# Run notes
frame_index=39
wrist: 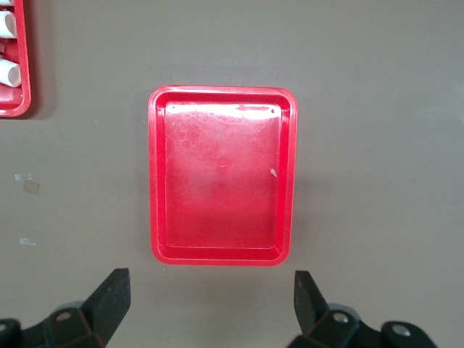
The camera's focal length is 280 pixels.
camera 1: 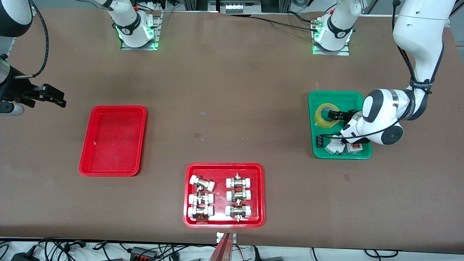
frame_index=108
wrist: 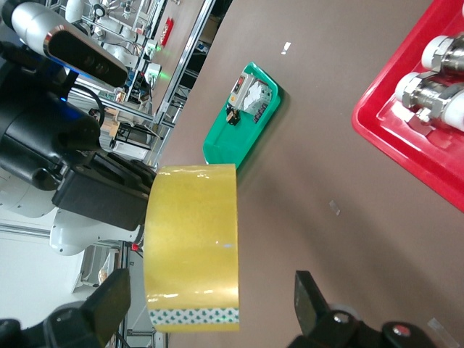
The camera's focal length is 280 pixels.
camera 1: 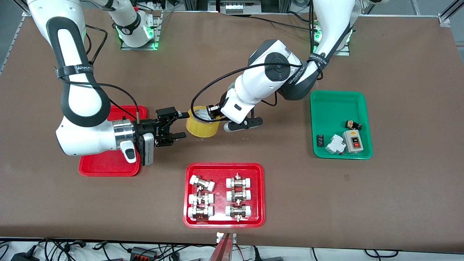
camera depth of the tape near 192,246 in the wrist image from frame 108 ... 14.7 cm
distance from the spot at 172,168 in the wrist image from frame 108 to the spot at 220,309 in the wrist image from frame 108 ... 8.9 cm
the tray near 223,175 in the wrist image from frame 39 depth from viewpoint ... 54.3 cm
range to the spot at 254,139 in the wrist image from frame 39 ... 53.4 cm
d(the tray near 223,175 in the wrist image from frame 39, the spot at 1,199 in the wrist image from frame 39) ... 44.0 cm
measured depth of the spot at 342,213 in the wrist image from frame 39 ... 55.9 cm
